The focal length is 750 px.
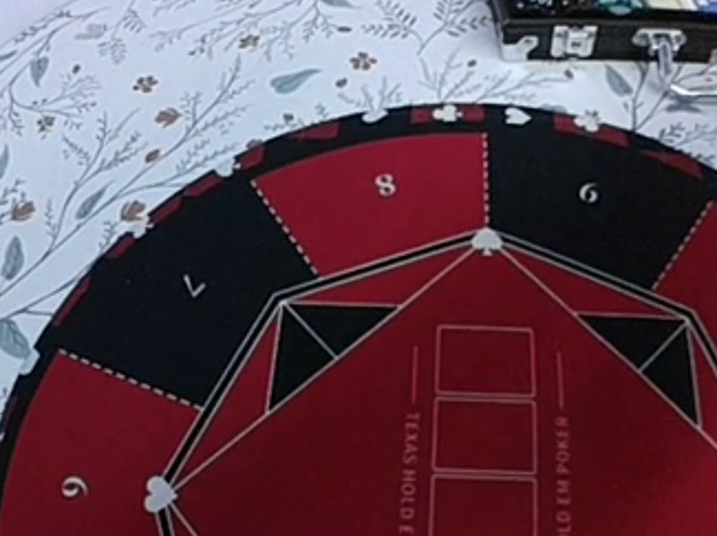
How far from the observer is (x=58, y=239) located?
0.406m

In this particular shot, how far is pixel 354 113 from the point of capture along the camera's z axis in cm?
44.2

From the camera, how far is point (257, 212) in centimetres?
40.2

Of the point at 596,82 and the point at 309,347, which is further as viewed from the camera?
the point at 596,82

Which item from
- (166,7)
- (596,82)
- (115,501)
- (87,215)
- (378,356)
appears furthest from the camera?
(166,7)

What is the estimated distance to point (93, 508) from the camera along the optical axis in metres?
0.315

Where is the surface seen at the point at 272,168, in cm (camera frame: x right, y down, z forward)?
(-4.8, -5.6, 41.8)

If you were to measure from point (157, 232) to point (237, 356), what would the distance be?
0.303 feet

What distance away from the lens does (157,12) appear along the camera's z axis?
1.696ft

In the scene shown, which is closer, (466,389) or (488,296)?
(466,389)

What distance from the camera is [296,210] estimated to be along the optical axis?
400mm

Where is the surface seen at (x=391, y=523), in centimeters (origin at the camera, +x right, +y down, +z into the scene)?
(1.4, 10.8, 30.4)

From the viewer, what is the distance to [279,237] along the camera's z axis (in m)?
0.391

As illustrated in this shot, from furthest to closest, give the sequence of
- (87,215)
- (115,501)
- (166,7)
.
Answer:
(166,7) > (87,215) > (115,501)

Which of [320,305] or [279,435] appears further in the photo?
[320,305]

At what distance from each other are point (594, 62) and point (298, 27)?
195mm

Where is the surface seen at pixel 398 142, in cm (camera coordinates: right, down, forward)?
(2.2, -7.2, 42.3)

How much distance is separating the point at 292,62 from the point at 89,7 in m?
0.187

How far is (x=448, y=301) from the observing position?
36.3 cm

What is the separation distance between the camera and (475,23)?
0.484 m

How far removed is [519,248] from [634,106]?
0.452 feet

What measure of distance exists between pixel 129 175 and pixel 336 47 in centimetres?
15.6

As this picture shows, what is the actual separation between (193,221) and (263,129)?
0.250ft
